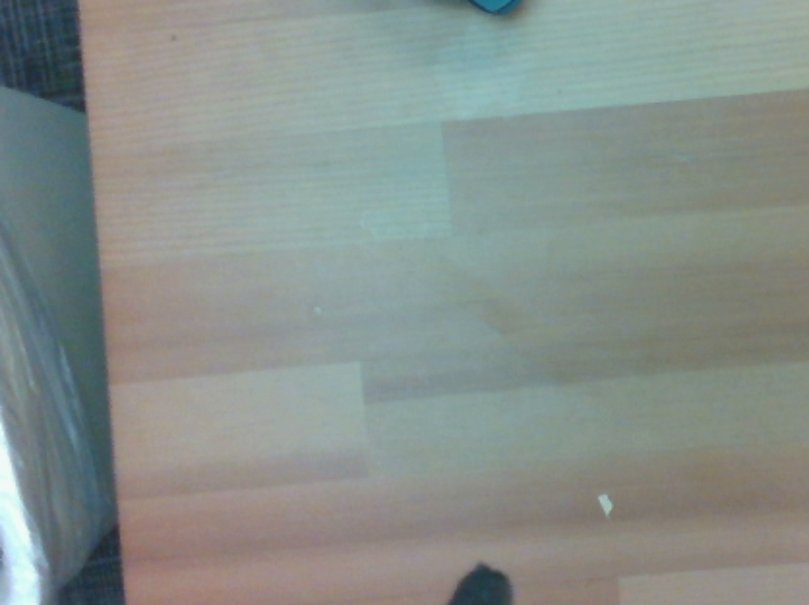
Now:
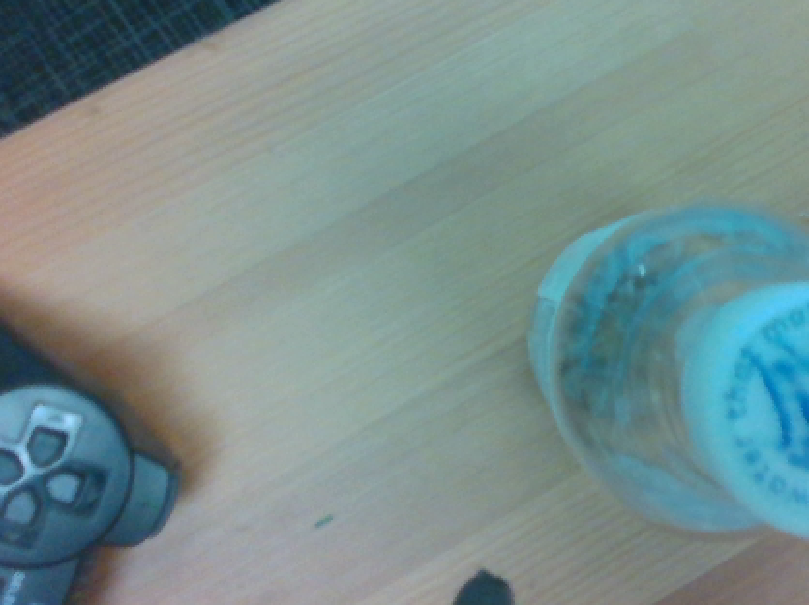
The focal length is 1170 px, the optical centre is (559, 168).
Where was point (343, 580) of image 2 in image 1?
out of view
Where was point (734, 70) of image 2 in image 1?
out of view
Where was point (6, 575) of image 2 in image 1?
out of view
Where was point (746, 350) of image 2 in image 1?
out of view
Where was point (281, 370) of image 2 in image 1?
out of view
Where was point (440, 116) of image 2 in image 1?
out of view
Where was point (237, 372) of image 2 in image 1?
out of view
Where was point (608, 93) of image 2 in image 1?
out of view
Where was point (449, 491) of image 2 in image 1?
out of view
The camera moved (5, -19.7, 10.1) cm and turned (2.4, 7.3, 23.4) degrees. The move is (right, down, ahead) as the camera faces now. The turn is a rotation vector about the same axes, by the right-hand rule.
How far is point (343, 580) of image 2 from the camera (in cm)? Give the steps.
Same point in image 1: out of view, so can't triangulate
Depth ≈ 34.9 cm
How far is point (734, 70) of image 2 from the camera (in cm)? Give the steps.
Same point in image 1: out of view, so can't triangulate
Depth ≈ 37.6 cm
